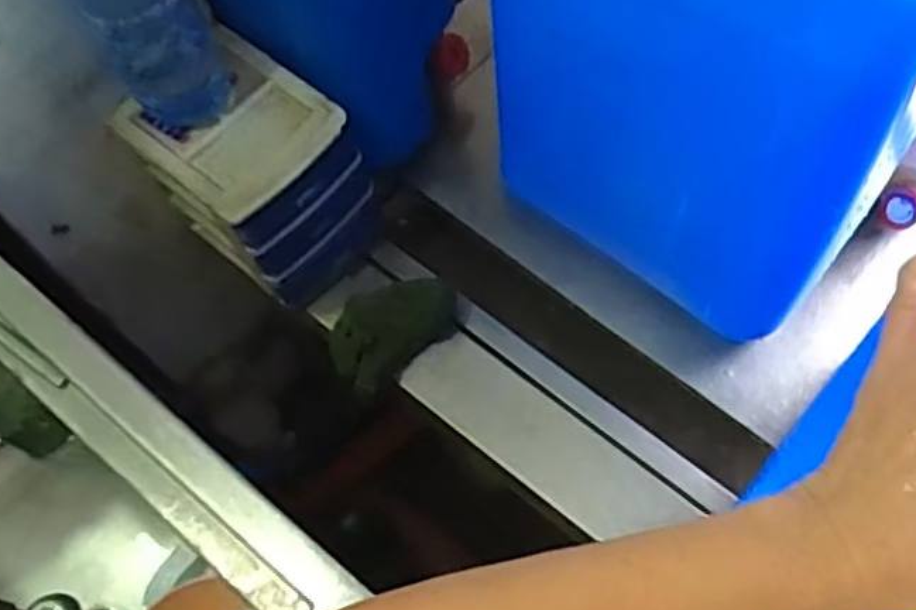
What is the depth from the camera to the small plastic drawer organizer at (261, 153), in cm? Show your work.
Edges: (127, 99), (295, 307)
Actual size across the line of sight ≈ 24.9 cm
Size in the image = √((295 - 127)² + (307 - 99)²) = 267 px
Focal length ≈ 840 px
Depth = focal length · actual size / size in the image = 840 · 24.9 / 267 = 78.3 cm
